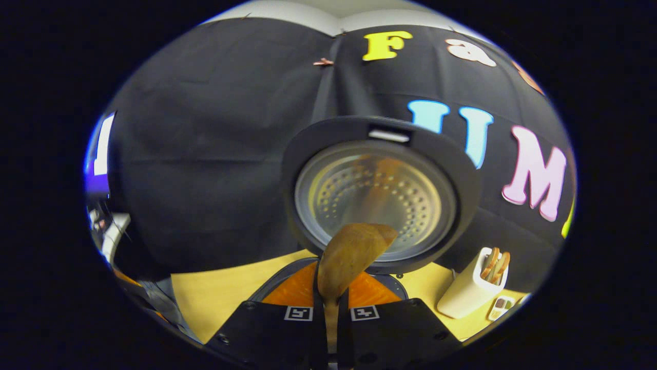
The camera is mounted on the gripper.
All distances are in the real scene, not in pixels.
> What's the straight distance from pixel [432, 82] over to pixel [195, 242]?
Roughly 1474 mm in a straight line.
> Pixel [376, 85] to pixel [273, 85], how far?
Approximately 543 mm.
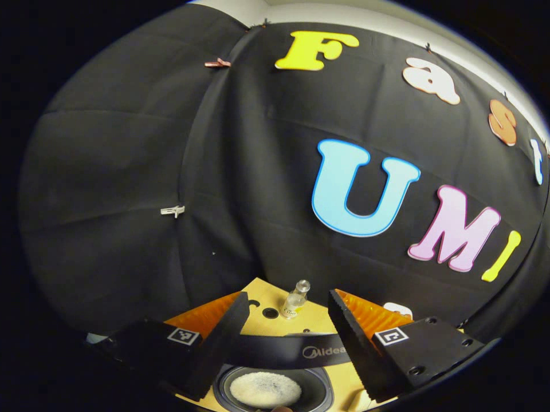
> What's the straight distance from pixel [350, 341] over to pixel [212, 171]?
Roughly 720 mm in a straight line.
> Pixel [330, 113] to pixel [262, 232], how far?
Approximately 524 mm.
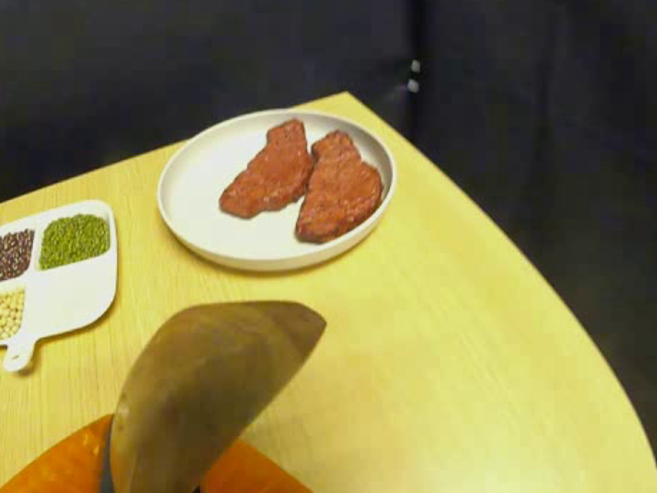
> What's the straight distance from pixel [323, 390] over to pixel [184, 52]?
Roughly 497 mm in a straight line.
> Pixel [334, 277] to pixel [242, 57], how far?
Approximately 421 mm.
